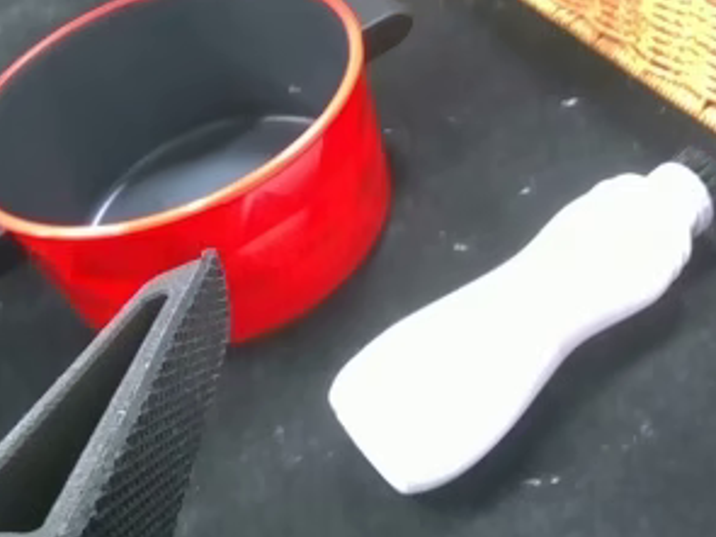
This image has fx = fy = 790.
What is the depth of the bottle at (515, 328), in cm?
25.6
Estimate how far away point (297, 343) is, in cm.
28.4
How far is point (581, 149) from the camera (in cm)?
32.2
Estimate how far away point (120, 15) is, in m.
0.322
